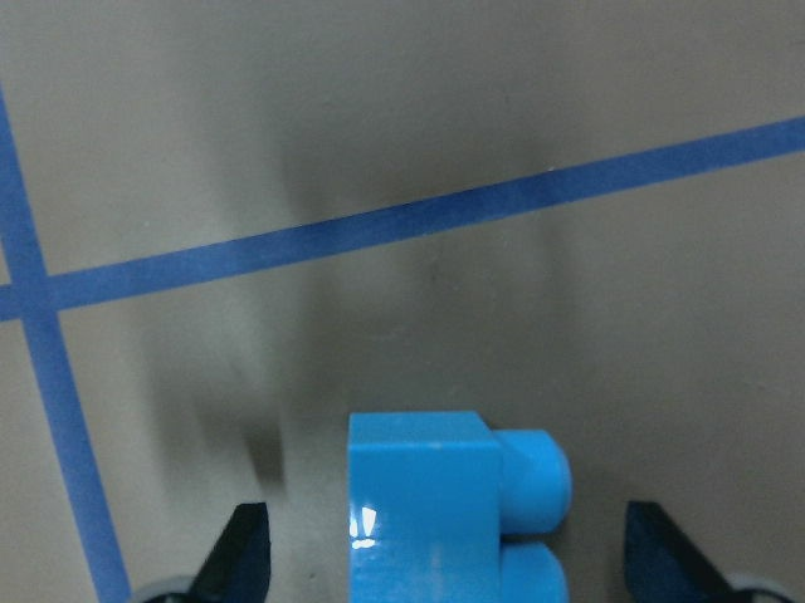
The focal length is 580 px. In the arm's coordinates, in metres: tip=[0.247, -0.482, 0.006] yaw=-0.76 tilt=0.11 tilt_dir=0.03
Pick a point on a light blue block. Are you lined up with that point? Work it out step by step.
Light blue block: pixel (428, 503)
Where the gripper would land: (451, 512)
Error right in the image ≈ -0.009 m
Error up in the image ≈ 0.011 m
Image right, in the arm's axes = (cos(yaw), sin(yaw)) = (cos(-0.76), sin(-0.76)) = (0.725, -0.689)
Image up, in the arm's axes = (-sin(yaw), cos(yaw)) = (0.689, 0.725)
Move = error right × image right + error up × image up = -0.009 × (0.725, -0.689) + 0.011 × (0.689, 0.725) = (0.001, 0.014) m
New position = tip + move = (0.247, -0.482) + (0.001, 0.014) = (0.248, -0.468) m
Distance to move = √(0.001² + 0.014²) = 0.014 m
Lined up (within 0.02 m)? 0.014 < 0.02, so yes
